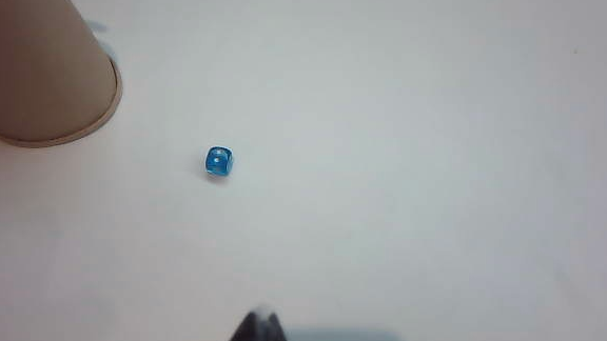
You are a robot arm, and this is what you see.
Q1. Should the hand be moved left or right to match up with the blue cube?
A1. Left.

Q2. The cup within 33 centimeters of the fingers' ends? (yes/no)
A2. Yes.

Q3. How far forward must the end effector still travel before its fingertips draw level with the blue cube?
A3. ~14.0 centimeters.

